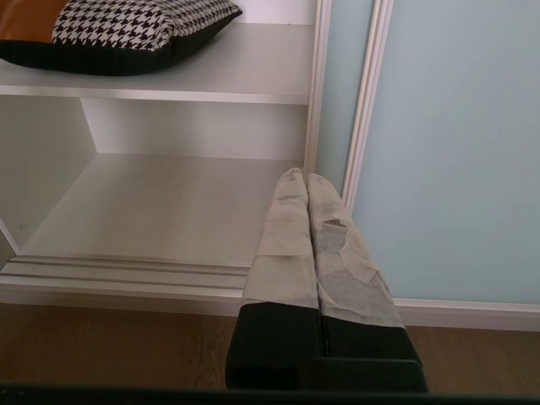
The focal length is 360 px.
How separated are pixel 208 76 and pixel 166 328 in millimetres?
568

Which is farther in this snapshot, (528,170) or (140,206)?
(140,206)

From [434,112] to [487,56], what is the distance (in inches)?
3.60

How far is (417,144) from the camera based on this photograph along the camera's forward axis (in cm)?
54.9

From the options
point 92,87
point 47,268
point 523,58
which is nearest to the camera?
point 523,58

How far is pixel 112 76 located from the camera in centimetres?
65.5

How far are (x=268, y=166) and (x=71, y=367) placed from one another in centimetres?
74.4

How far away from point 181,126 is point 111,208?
0.331 metres

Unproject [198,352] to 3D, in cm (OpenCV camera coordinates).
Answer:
(-15.9, 33.2, 79.6)

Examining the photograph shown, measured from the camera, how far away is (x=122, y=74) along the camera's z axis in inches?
24.80

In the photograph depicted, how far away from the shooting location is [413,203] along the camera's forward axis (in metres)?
0.623

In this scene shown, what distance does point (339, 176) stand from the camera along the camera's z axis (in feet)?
1.974

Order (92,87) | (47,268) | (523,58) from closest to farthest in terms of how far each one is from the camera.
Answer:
(523,58)
(92,87)
(47,268)

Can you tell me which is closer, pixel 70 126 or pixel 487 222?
pixel 487 222

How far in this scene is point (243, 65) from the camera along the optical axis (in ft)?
2.214

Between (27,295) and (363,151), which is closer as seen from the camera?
(363,151)

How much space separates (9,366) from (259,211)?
2.197ft

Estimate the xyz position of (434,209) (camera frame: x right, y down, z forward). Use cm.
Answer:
(28.6, 1.2, 62.6)

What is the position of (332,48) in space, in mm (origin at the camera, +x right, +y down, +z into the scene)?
(81, -203, 473)

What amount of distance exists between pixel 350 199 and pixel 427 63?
23.8cm

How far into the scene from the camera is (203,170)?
3.762ft

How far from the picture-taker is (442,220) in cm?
64.2

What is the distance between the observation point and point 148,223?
975 mm
